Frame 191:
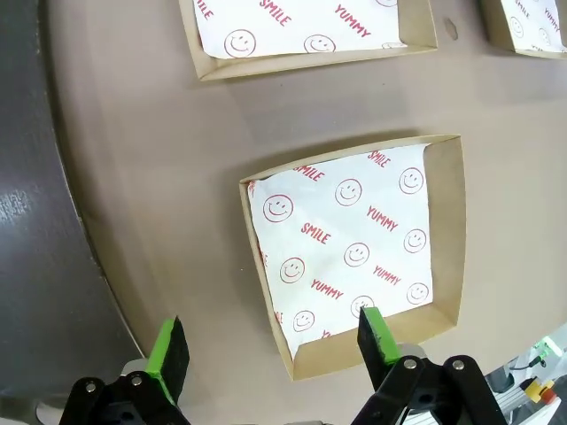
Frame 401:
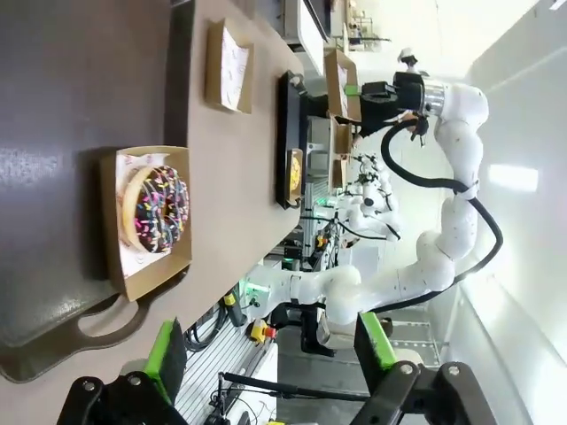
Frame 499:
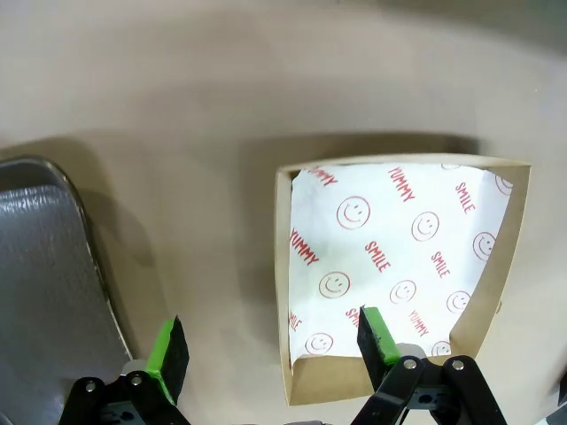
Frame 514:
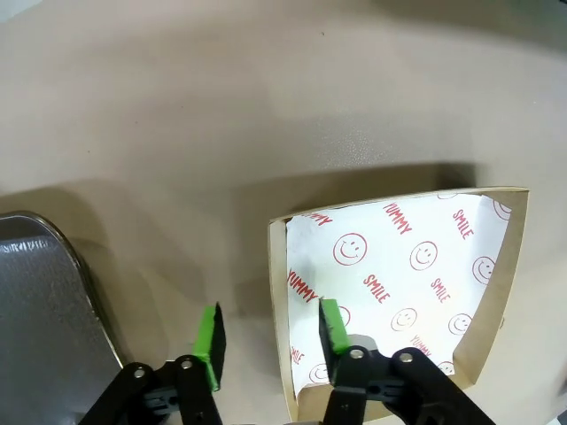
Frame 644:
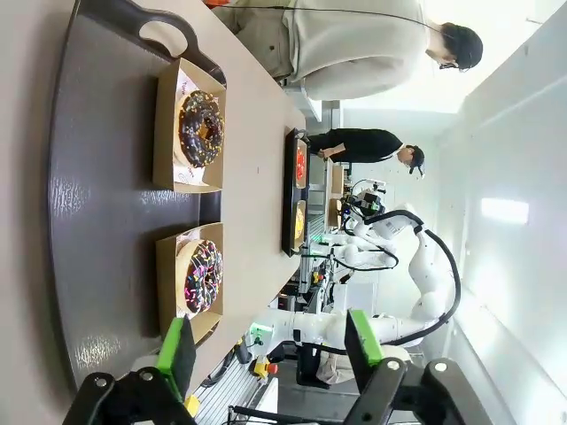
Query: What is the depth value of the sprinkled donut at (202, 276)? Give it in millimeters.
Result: 389
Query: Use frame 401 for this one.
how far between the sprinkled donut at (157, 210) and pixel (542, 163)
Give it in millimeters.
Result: 2933
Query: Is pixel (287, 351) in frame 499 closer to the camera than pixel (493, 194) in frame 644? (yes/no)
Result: Yes
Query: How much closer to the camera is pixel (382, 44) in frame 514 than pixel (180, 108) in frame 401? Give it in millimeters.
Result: 236
